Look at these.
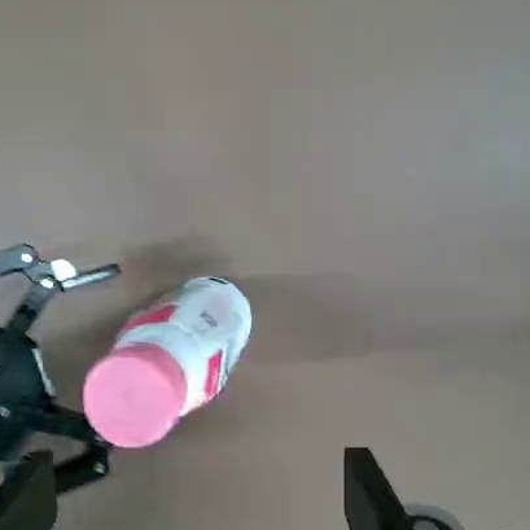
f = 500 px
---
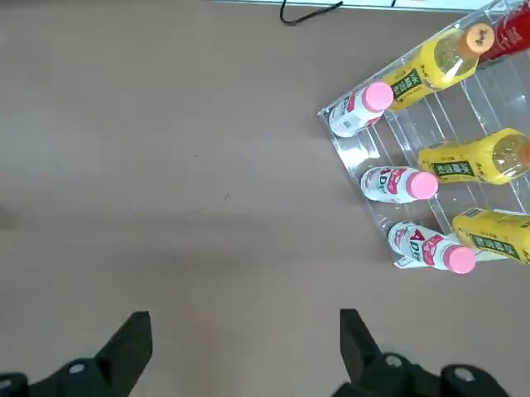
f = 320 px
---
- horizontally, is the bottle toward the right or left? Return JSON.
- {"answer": "right"}
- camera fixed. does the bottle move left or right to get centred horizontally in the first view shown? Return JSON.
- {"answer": "right"}
